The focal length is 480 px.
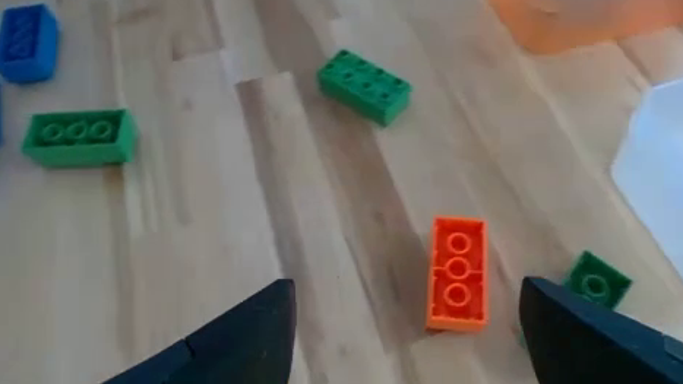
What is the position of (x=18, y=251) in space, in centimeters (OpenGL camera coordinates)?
(-20.3, -3.8, -30.5)

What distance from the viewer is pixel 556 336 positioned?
0.085 metres

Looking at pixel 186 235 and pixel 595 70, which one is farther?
pixel 595 70

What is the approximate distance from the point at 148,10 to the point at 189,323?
28.9cm

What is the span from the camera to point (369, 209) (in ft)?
1.026

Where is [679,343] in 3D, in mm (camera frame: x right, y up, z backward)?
(52, -23, -68)

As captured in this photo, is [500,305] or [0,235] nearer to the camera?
[500,305]

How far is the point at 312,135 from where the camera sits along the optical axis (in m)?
0.347

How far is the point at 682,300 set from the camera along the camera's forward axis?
0.895 ft

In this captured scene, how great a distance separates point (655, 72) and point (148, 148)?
1.301 feet

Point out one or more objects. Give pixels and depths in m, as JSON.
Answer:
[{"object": "red block", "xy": [457, 272], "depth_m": 0.271}]

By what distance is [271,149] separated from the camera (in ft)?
1.120

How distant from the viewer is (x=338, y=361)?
26.2 cm

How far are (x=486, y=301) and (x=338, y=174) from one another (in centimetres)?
13.1

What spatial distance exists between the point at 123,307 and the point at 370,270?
14.9 cm

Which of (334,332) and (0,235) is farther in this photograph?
(0,235)

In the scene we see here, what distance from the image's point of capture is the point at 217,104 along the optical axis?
1.201ft

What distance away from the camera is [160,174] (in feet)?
1.093
